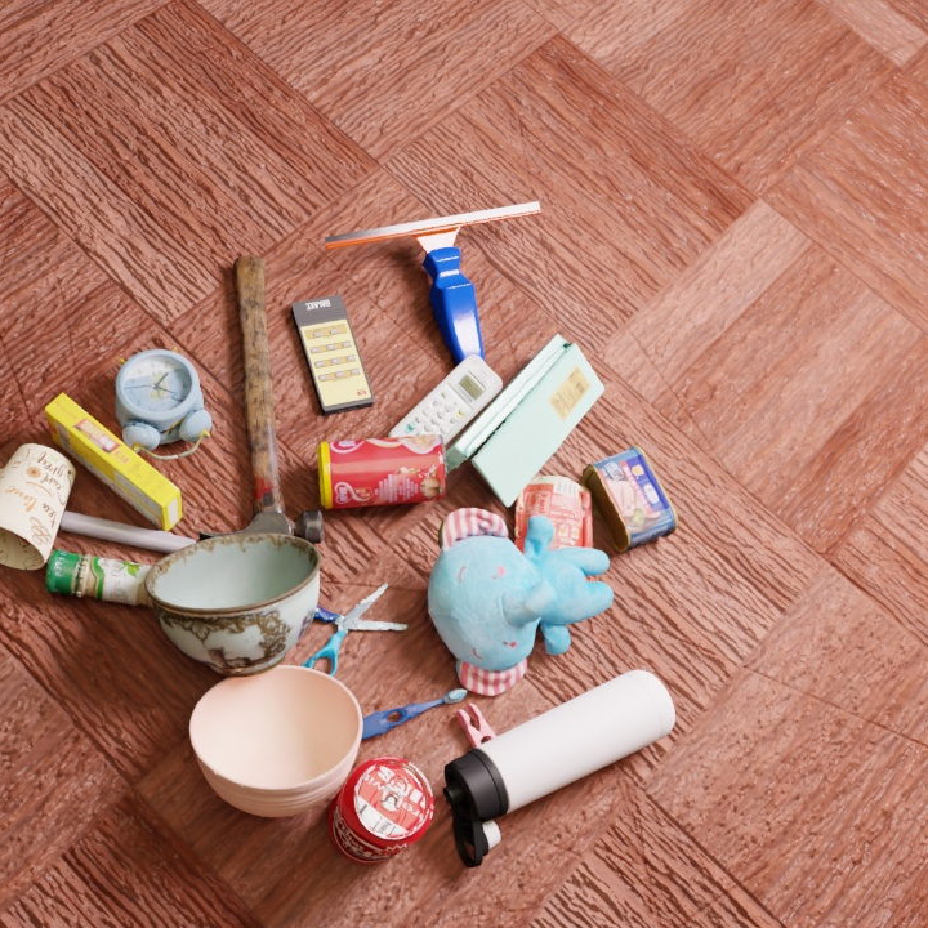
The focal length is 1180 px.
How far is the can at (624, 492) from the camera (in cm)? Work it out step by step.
Opposite edges: (608, 456), (651, 541)
Physical size across the view: about 9.8 cm
Size in pixels = sqrt((651 - 608)^2 + (541 - 456)^2) = 95 px
Depth = focal length * physical size / size in pixels = 1180 * 9.8 / 95 = 121.7 cm
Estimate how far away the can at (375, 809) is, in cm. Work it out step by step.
Opposite edges: (328, 810), (434, 810)
Physical size across the view: about 9.1 cm
Size in pixels = 434 - 328 = 106 px
Depth = focal length * physical size / size in pixels = 1180 * 9.1 / 106 = 101.3 cm
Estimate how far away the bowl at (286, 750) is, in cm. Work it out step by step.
Opposite edges: (189, 738), (361, 738)
Physical size across the view: about 15.1 cm
Size in pixels = 361 - 189 = 172 px
Depth = focal length * physical size / size in pixels = 1180 * 15.1 / 172 = 103.6 cm
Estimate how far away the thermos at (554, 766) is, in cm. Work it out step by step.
Opposite edges: (453, 827), (663, 683)
Physical size across the view: about 23.5 cm
Size in pixels = sqrt((663 - 453)^2 + (827 - 683)^2) = 255 px
Depth = focal length * physical size / size in pixels = 1180 * 23.5 / 255 = 108.7 cm
